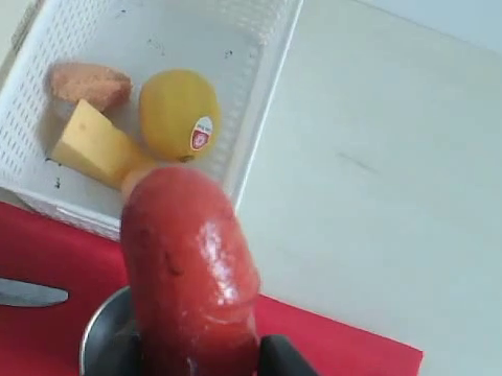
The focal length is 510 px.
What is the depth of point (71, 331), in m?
0.343
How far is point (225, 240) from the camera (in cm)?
10.2
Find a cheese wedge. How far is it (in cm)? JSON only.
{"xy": [92, 146], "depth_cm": 33.9}
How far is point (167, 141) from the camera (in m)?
0.341
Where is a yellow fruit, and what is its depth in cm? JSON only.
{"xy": [179, 107], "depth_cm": 33.9}
